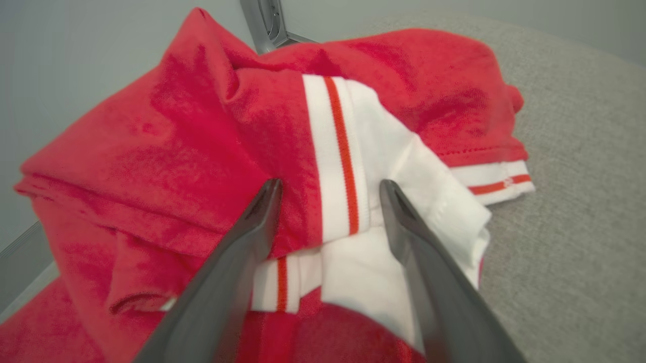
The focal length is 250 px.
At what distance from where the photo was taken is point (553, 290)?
8.9cm

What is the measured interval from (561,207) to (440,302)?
90 millimetres

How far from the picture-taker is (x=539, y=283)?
91 millimetres

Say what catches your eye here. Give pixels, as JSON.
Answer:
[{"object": "garment", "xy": [202, 141]}]

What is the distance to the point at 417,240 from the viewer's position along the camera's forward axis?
0.255 ft

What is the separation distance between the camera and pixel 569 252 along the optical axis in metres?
0.096

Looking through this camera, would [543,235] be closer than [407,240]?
No

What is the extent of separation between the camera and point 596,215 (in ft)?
0.339

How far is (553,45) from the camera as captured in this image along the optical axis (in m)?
0.184

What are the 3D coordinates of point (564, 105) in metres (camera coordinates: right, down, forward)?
(0.146, -0.041, 0.142)

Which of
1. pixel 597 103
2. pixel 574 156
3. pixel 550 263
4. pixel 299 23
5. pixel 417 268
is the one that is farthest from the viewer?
pixel 299 23

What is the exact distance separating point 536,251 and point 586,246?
22 millimetres

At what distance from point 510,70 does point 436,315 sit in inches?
7.00

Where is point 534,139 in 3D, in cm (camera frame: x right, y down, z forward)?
(11.3, -1.8, 12.9)

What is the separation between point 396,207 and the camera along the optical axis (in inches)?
3.54

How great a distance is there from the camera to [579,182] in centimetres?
11.3

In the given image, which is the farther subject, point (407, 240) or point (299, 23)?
point (299, 23)
